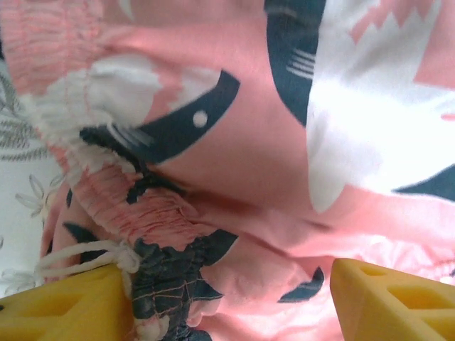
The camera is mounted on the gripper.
If this photo were rotated 180 degrees, would the smocked waistband at 135,207 end up left of centre? No.
To get the white drawstring at 126,257 out of the picture by the shortest sideways route, do I slide it left or right? Left.
